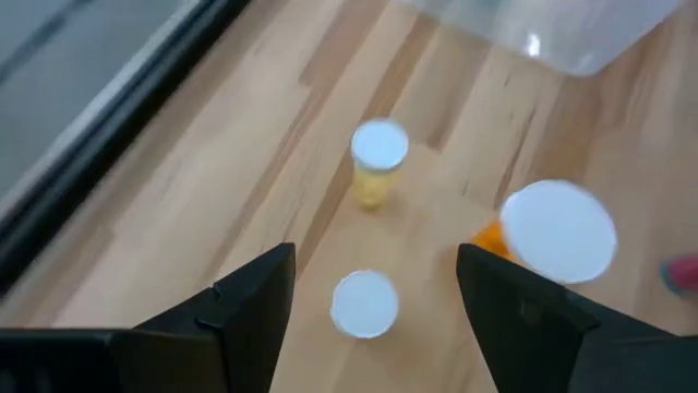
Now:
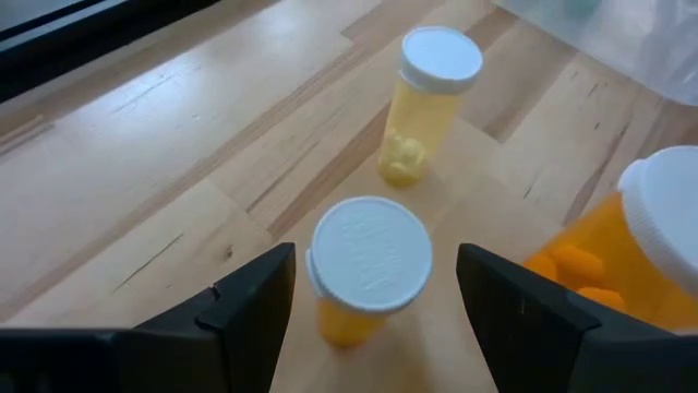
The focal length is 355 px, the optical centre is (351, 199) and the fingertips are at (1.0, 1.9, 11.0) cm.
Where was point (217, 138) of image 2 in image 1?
[235, 205]
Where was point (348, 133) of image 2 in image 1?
[326, 177]
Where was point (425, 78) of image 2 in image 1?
[371, 169]
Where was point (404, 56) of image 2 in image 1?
[354, 152]
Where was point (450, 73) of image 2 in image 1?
[388, 163]
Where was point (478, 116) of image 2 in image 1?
[421, 128]
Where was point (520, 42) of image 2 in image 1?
[443, 48]
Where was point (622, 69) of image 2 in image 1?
[528, 54]
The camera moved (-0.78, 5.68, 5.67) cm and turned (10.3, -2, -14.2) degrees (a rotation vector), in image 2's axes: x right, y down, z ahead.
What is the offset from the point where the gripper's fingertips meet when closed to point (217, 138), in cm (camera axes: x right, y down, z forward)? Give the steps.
Same point in image 1: (235, 205)
Lens distortion: small
With the camera's turn undone = (235, 205) rotated by (-10.3, 2, 14.2) degrees = (241, 241)
Parallax in y = 241 - 138 = 103 px
Pixels from centre = 241 - 199 = 42 px
Depth = (focal length · move down - pixels from centre · move ahead) / parallax = (355 · 5.68 - 42 · 5.67) / 103 = (2016.4 - 238.14) / 103 = 1778.26 / 103 = 17.3 cm
Right of the camera = (x - centre x) · depth / focal length = (217 - 351) · 17.3 / 355 = -6.5 cm
Down from the camera = (y - centre y) · depth / focal length = (138 - 199) · 17.3 / 355 = -3.0 cm
Offset = (right, down, depth) - fingertips = (-6.5, -3.0, 17.3) - (1.0, 1.9, 11.0) = (-7.5, -4.9, 6.3) cm
Between the fingers? no
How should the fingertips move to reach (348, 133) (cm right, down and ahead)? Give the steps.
Same point in image 1: (326, 177)
Lens distortion: small
With the camera's turn undone = (326, 177) rotated by (-10.3, 2, 14.2) degrees = (337, 236)
Parallax in y = 236 - 133 = 103 px
Pixels from centre = 236 - 199 = 37 px
Depth = (focal length · move down - pixels from centre · move ahead) / parallax = (355 · 5.68 - 37 · 5.67) / 103 = (2016.4 - 209.79) / 103 = 1806.61 / 103 = 17.5 cm
Right of the camera = (x - centre x) · depth / focal length = (348 - 351) · 17.5 / 355 = -0.1 cm
Down from the camera = (y - centre y) · depth / focal length = (133 - 199) · 17.5 / 355 = -3.3 cm
Offset = (right, down, depth) - fingertips = (-0.1, -3.3, 17.5) - (1.0, 1.9, 11.0) = (-1.1, -5.2, 6.5) cm
Between the fingers? no
